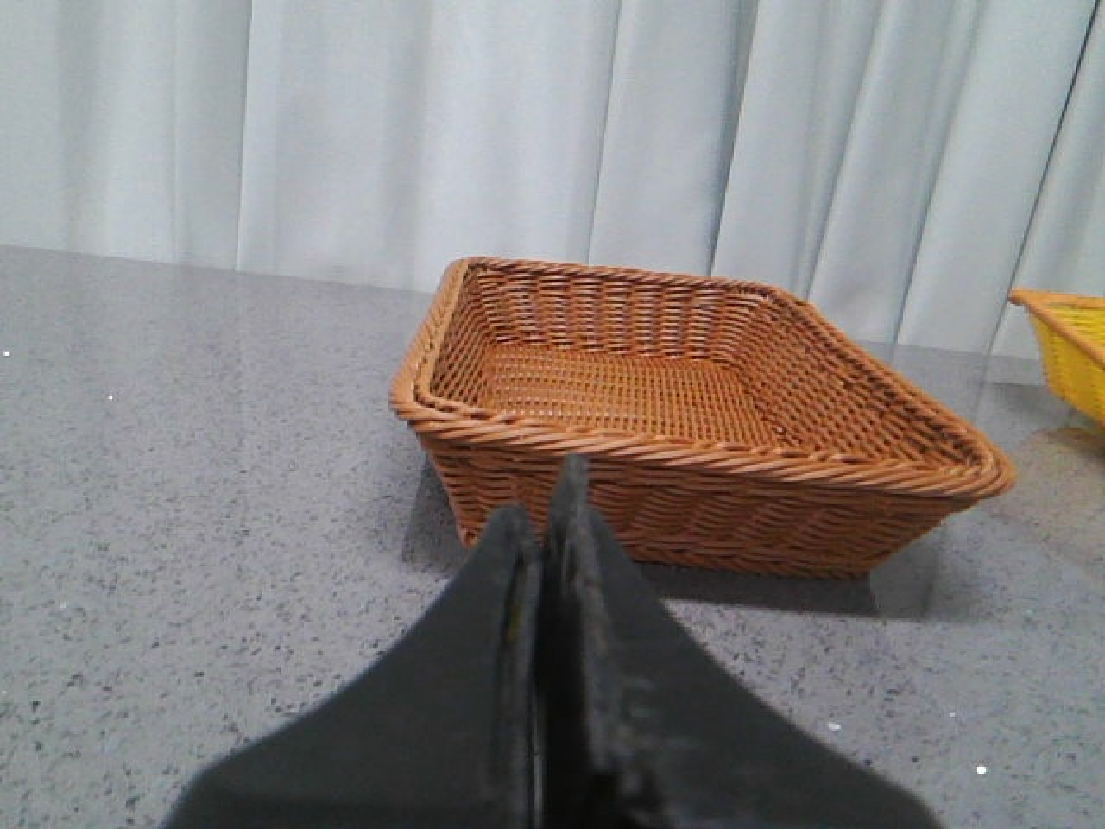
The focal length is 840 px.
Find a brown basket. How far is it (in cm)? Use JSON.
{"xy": [665, 406], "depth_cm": 51.5}
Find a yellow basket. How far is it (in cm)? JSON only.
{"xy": [1079, 358], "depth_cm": 57.0}
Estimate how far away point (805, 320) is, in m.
0.536
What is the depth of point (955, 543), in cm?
40.7
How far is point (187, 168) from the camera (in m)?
0.743
